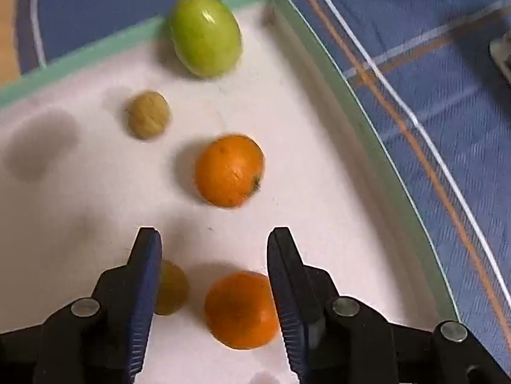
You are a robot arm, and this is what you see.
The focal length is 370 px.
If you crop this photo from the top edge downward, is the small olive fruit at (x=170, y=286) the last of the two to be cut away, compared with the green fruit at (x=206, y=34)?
yes
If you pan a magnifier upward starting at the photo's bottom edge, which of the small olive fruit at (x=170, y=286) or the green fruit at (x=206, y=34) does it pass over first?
the small olive fruit
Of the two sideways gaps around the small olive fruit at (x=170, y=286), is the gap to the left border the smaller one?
yes
